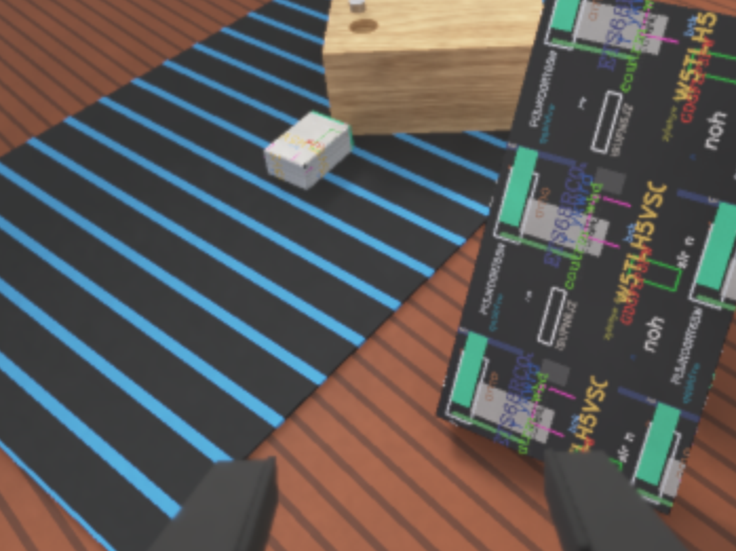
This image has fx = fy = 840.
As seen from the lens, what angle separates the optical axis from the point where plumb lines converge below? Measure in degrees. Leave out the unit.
44
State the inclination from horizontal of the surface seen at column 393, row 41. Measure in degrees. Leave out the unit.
2
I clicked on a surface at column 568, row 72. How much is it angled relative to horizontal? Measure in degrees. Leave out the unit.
54
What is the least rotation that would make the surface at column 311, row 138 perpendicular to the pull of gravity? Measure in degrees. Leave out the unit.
0
